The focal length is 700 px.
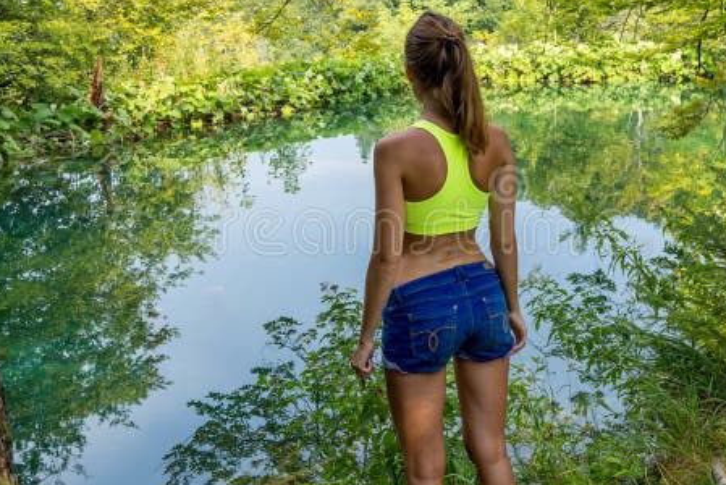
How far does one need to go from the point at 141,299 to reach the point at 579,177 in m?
6.17

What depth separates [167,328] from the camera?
5.69 m

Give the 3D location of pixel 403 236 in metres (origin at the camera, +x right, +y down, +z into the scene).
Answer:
(0.11, -0.02, 1.84)

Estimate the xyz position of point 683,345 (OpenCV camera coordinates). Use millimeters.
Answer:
(1778, 567, 3798)

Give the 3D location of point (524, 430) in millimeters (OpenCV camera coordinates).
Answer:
(777, 895, 3337)

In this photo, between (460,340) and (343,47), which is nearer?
(460,340)

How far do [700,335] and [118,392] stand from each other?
3604 millimetres

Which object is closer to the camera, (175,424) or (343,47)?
(175,424)

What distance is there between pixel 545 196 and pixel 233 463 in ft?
19.9

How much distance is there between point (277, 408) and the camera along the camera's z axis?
13.9 feet

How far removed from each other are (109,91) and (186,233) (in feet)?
25.6

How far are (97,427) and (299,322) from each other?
1.60m

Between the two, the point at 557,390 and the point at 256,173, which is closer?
the point at 557,390

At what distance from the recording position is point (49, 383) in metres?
4.85

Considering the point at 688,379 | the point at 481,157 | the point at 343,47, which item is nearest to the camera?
the point at 481,157

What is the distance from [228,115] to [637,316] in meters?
13.5

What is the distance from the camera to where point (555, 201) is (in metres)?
8.48

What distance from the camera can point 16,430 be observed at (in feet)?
14.0

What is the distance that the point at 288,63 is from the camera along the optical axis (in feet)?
63.1

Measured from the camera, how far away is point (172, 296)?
638 cm

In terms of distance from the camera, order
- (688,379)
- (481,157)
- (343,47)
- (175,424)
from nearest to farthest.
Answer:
(481,157)
(688,379)
(175,424)
(343,47)

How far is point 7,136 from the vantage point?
472 inches

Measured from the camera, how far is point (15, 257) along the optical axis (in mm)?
7399
